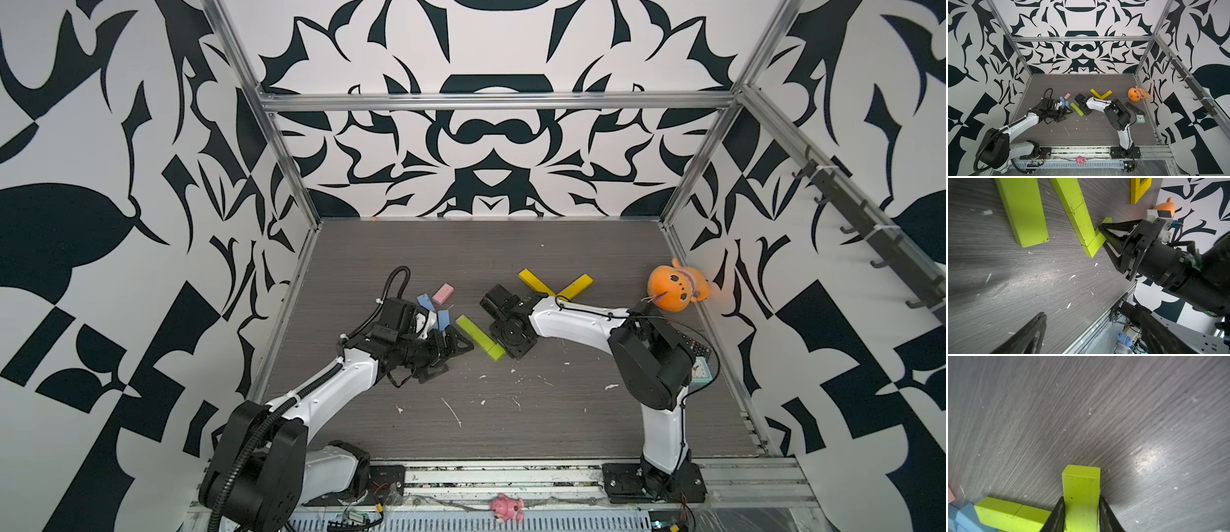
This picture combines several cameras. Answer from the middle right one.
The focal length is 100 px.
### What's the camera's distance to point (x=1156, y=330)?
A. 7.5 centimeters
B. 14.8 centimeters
A. 7.5 centimeters

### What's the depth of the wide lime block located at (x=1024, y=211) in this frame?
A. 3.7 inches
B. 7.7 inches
A. 3.7 inches

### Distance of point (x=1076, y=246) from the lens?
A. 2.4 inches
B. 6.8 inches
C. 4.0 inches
B. 6.8 inches

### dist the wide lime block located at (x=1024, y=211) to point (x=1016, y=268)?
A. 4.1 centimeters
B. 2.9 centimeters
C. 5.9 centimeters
C. 5.9 centimeters

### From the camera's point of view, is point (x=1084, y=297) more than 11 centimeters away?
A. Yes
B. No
A. Yes

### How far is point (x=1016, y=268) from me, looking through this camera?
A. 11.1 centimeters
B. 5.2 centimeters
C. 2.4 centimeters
A. 11.1 centimeters

